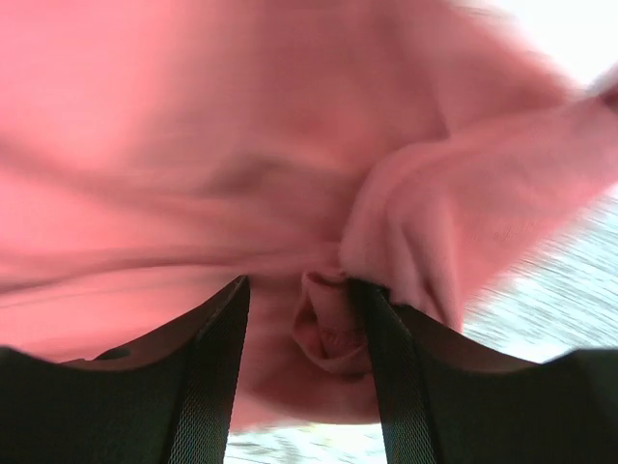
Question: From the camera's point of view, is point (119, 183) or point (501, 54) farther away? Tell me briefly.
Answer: Looking at point (501, 54) and point (119, 183), the one further back is point (119, 183).

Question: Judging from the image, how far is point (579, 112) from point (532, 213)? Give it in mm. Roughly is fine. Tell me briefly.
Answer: Point (532, 213) lies at a distance from point (579, 112) of about 36 millimeters.

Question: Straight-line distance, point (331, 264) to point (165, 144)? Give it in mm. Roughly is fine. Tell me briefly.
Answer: Going straight from point (331, 264) to point (165, 144) covers 78 millimeters.

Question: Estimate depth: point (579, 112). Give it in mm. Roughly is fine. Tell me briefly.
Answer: From the viewpoint of this photo, point (579, 112) is 126 millimeters away.

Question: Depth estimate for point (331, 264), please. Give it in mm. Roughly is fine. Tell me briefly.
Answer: In camera coordinates, point (331, 264) has a depth of 154 millimeters.

